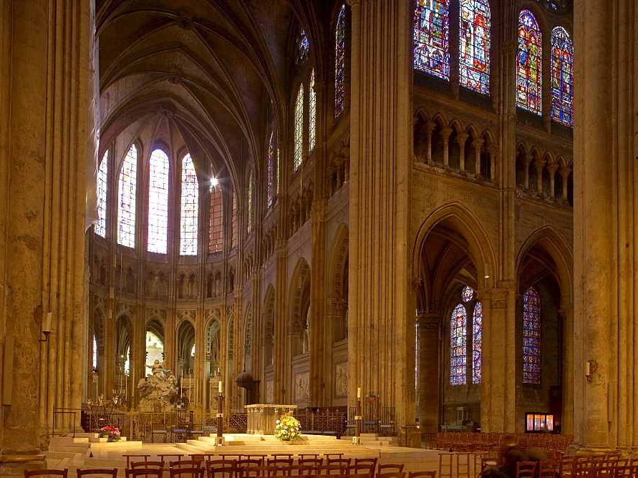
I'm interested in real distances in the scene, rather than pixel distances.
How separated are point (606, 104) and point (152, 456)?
11755 millimetres

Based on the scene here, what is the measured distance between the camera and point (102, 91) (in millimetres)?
41116

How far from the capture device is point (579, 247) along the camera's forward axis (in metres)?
16.5

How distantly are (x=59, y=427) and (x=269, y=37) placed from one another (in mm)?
25695

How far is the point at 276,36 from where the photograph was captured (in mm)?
40664

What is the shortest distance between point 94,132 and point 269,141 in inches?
834

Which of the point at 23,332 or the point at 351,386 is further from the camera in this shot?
the point at 351,386

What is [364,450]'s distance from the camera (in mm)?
20547

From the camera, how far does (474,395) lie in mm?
39260

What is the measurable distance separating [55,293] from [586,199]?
12619mm

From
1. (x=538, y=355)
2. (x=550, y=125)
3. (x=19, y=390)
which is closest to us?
(x=19, y=390)

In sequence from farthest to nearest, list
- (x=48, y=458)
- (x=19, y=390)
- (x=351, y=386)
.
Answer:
(x=351, y=386) → (x=48, y=458) → (x=19, y=390)

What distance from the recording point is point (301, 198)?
38.4 m

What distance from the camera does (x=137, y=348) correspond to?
166 feet

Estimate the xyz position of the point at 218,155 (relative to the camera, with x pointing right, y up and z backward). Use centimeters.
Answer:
(-661, 550, -5283)

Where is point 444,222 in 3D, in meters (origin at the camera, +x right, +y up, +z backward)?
(5.12, 0.66, -32.55)

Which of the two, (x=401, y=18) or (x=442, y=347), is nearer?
(x=401, y=18)

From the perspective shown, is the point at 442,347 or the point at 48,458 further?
the point at 442,347

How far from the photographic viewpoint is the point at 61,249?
20.0 meters

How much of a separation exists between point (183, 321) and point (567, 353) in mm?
27690

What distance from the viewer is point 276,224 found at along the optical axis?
139ft

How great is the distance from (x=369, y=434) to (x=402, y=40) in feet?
45.4

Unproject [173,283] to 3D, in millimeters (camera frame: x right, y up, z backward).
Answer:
(-9625, -2965, -53095)
